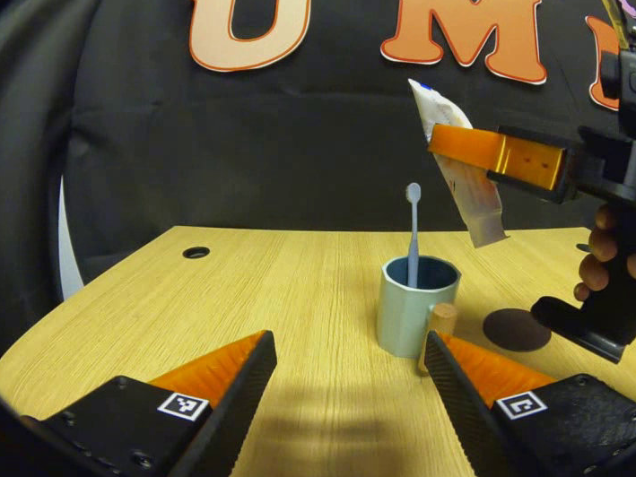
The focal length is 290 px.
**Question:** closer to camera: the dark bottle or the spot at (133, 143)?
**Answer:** I don't see any dark bottle in this image.

**Question:** What is the direct line distance between the wooden desktop located at (278, 295) and the spot at (412, 15)?
**Answer:** Estimated: 65.0 cm.

**Question:** Point to a wooden handle.
**Answer:** (439, 323)

